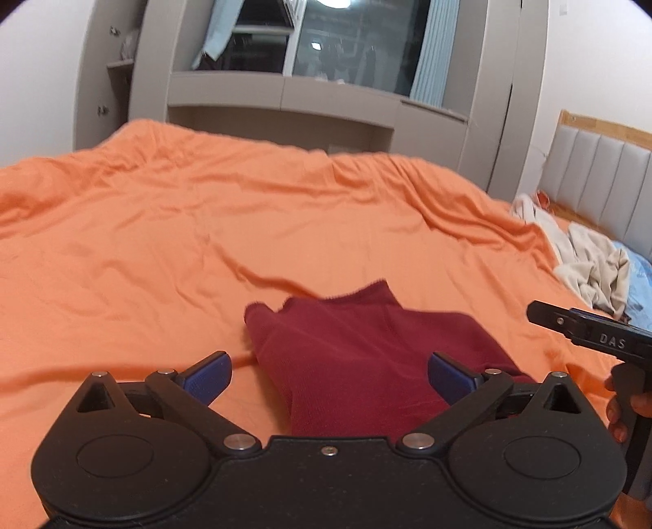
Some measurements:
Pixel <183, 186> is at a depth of 77.9 centimetres.
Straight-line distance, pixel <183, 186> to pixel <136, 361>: 71.6 centimetres.
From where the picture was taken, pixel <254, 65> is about 192.9 centimetres away.
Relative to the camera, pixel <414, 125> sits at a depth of 162.3 centimetres.
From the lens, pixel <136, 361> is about 21.0 centimetres away.
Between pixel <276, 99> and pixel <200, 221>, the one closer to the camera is pixel <200, 221>.
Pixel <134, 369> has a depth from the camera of 20.3 centimetres.
